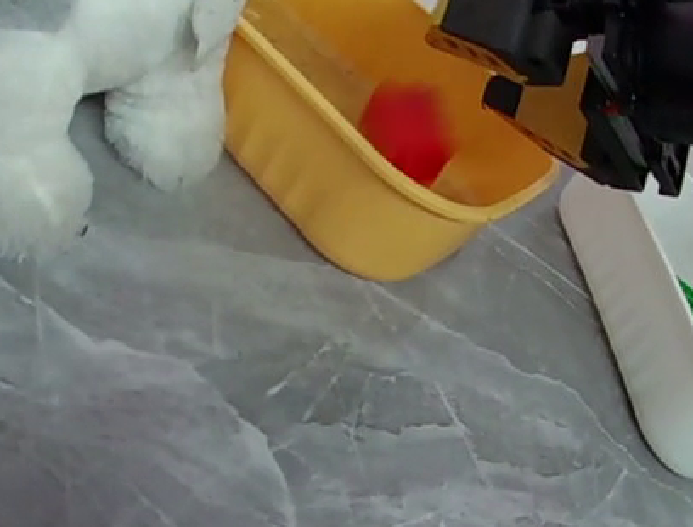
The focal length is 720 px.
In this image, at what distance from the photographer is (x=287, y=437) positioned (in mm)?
250

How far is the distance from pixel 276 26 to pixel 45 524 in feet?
1.094

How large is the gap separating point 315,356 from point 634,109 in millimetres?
154

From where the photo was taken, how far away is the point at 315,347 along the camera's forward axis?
0.284 meters

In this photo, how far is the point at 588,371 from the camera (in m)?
0.380

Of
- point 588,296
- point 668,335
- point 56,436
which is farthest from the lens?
point 588,296

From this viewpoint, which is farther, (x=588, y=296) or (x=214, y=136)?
(x=588, y=296)

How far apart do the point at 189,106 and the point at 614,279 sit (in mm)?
267

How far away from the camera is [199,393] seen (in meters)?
0.242

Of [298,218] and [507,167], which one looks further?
[507,167]

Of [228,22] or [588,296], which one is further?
[588,296]

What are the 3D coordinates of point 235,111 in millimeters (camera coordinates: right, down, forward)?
(-48, -67, 306)

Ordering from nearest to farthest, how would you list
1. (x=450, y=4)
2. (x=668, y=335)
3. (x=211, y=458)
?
(x=211, y=458), (x=450, y=4), (x=668, y=335)

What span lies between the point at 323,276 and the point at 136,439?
4.77 inches

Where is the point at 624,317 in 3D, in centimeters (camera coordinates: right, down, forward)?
(16.3, 2.9, 39.4)

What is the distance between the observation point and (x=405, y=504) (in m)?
0.259

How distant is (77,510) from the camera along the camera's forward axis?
0.631 feet

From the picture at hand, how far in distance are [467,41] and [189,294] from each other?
140 millimetres

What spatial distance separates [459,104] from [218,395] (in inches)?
9.35

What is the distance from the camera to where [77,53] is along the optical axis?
0.678 feet

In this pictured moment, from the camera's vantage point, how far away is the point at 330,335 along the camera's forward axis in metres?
0.292

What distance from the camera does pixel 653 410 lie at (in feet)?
1.177

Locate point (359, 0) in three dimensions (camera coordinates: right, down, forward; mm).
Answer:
(10, -162, 420)
